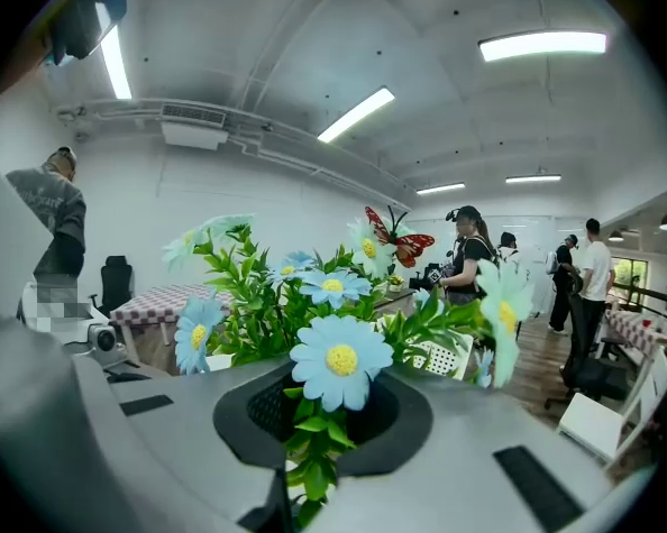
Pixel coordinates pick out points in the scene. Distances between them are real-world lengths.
Could you work out the distance between the spot at pixel (404,292) and the spot at pixel (197,211)? No need to be exact.
3.3 metres.
In this image, which is closer: the spot at pixel (197,211) or the spot at pixel (402,166)?
The spot at pixel (197,211).
Determine the distance from the spot at pixel (421,275) to the spot at pixel (402,166). No need to be exact.
3.4 metres.
The spot at pixel (267,204) — depth? No need to be exact.
3.0 metres.
Estimate the real-world distance between the spot at pixel (267,204) and the spot at pixel (451,168). No need to be exact.
4.7 metres.
please estimate depth for the spot at pixel (404,292)
No need to be exact.
1.9 metres.
Would you say the spot at pixel (238,203) sits under 5.3 metres away from the camera? (Y/N)
Y.
How far back from the lens is the spot at pixel (451,168)? No need to be exact.
3.6 metres.
